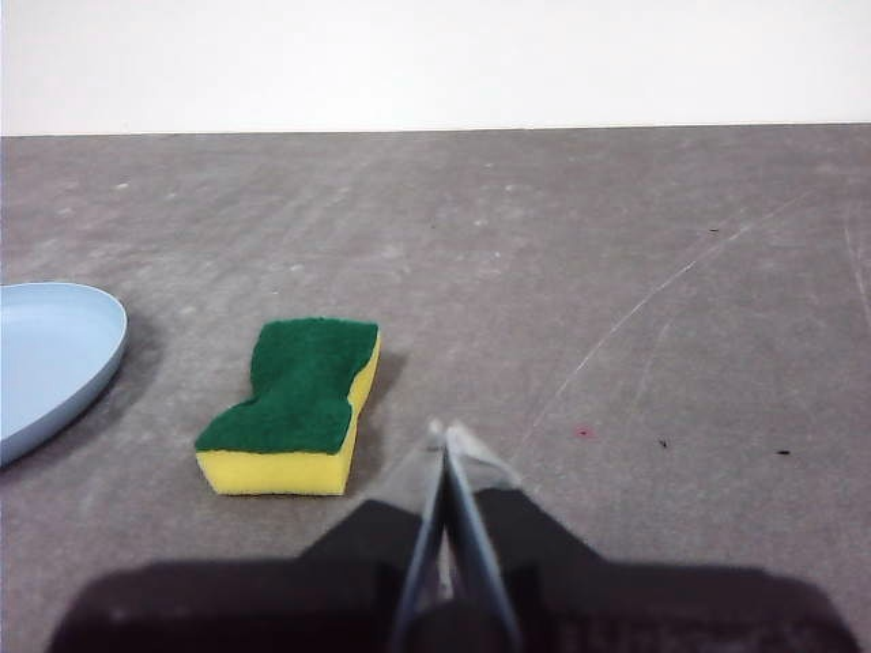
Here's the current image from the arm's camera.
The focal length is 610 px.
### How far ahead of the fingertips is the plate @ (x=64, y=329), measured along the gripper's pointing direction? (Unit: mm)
260 mm along the approach axis.

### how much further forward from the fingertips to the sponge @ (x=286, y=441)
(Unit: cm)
11.5 cm along the approach axis.

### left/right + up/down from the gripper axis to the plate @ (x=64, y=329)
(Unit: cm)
Aligning the claw with the plate @ (x=64, y=329) in the gripper's frame takes 24.9 cm to the left and 7.7 cm down.

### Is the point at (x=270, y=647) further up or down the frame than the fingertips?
In the frame, the point at (x=270, y=647) appears further down.

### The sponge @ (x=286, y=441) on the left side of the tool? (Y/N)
Y

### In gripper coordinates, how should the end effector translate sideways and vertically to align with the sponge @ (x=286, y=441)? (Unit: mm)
The sideways and vertical offset from the gripper's axis to the sponge @ (x=286, y=441) is 69 mm to the left and 71 mm down.

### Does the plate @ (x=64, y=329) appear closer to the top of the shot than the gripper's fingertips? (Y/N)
Y.

